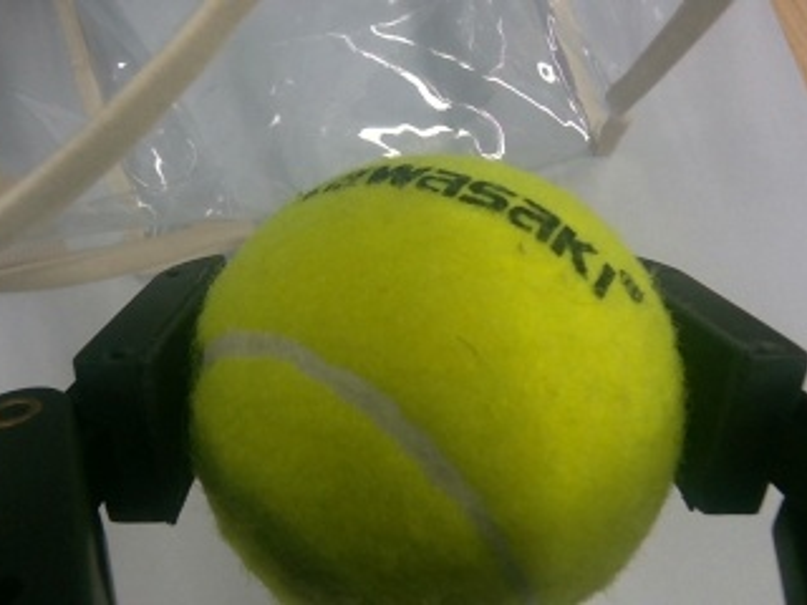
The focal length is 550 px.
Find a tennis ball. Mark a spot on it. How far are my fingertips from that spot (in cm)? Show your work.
Where the fingertips would meet: at (418, 334), depth ≈ 11.2 cm
Tennis ball: at (437, 417), depth ≈ 6.0 cm
Ahead = object depth - fingertip depth = 6.0 - 11.2 = -5.2 cm
Right of the fingertips ≈ -0.2 cm
Down from the fingertips ≈ 0.6 cm
Distance = √(ahead² + right² + down²) = √((-5.2)² + (-0.2)² + 0.6²) = 5.2 cm
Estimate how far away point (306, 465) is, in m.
0.065
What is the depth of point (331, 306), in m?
0.065
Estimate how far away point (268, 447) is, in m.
0.067
